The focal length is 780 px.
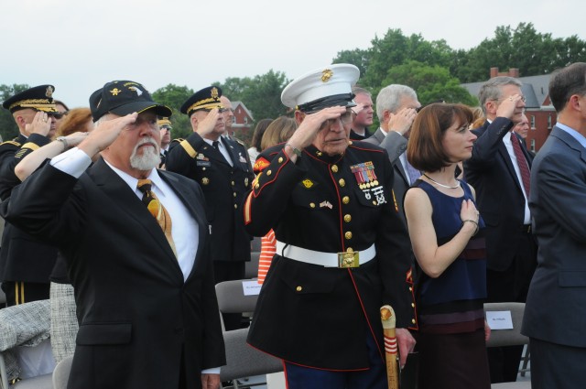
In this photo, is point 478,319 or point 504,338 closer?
point 478,319

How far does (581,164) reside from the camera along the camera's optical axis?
3.70m

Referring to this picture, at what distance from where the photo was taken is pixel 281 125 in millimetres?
7152

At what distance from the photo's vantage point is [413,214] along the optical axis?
154 inches

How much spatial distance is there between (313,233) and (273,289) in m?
0.32

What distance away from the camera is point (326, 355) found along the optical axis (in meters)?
3.43

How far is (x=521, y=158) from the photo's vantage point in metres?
5.95

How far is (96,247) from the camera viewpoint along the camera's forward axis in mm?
2938

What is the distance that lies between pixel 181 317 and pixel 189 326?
0.10m

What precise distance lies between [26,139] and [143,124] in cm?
288

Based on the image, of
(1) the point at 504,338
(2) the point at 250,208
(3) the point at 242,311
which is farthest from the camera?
(3) the point at 242,311

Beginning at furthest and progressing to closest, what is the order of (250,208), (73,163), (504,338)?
(504,338), (250,208), (73,163)

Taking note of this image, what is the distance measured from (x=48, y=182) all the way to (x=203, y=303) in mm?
928

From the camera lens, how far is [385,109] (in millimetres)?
6453

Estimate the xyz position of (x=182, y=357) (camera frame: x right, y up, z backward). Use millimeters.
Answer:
(-446, -659, -3133)

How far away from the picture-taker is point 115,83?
3.25 m

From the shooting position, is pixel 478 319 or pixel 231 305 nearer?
pixel 478 319

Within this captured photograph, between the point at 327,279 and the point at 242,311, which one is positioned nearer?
the point at 327,279

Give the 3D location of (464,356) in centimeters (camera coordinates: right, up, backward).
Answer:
(84, -79, -380)

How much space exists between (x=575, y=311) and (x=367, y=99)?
3429 mm

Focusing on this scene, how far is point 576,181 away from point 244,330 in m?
2.01

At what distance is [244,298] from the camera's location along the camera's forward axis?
566cm

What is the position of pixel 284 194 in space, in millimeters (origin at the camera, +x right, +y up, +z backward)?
(-37, 0, -3254)
